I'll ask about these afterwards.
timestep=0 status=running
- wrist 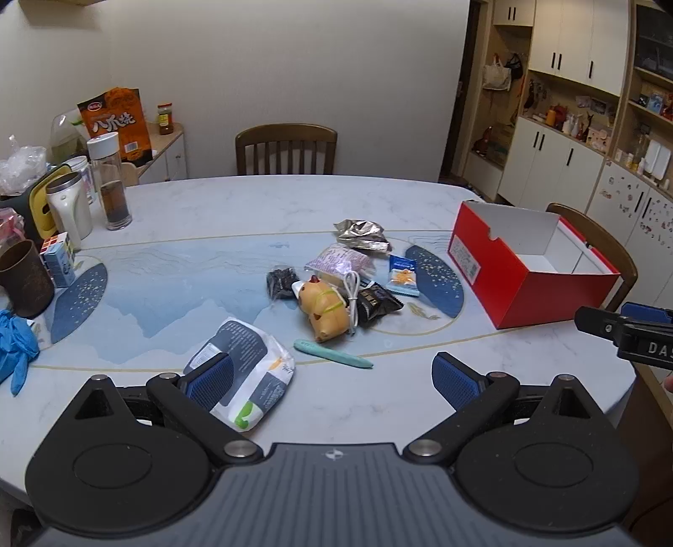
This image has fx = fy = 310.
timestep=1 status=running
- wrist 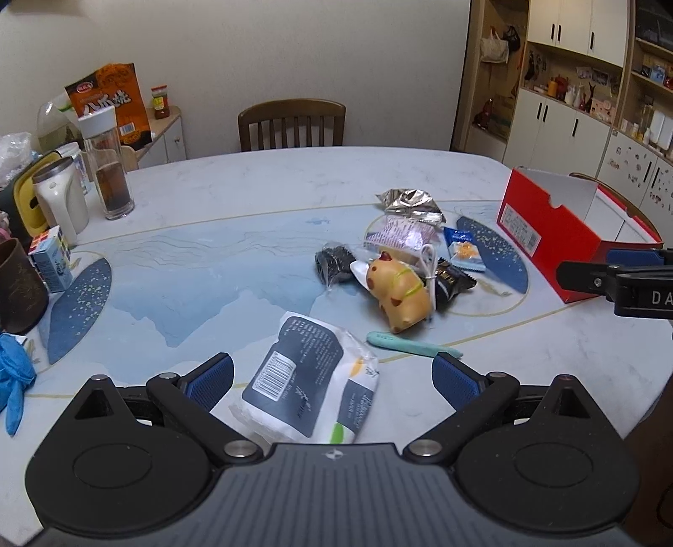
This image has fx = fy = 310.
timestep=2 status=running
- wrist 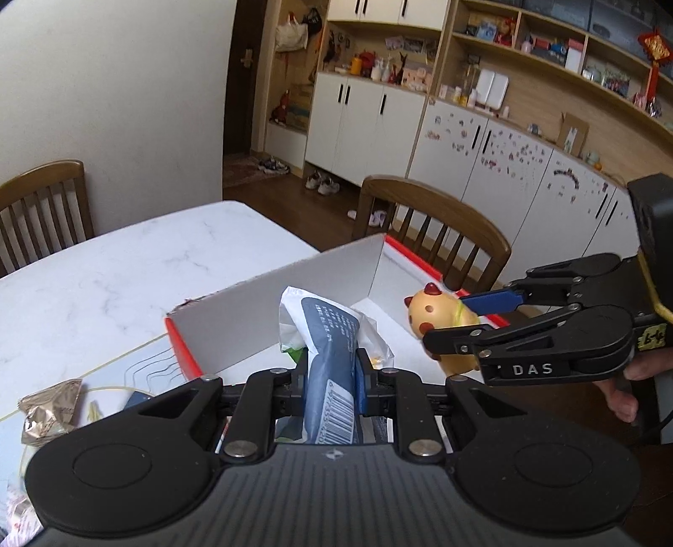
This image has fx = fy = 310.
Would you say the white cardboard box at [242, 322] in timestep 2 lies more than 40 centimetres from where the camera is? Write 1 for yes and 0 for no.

0

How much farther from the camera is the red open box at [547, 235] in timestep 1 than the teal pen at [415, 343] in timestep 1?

9.0 centimetres.

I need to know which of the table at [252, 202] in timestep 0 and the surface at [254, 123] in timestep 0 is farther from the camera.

The surface at [254, 123] in timestep 0 lies farther out.

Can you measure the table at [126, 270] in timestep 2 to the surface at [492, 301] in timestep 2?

It's about 48.9 centimetres.

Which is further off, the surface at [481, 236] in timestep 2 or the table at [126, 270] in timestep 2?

The surface at [481, 236] in timestep 2, I'd say.

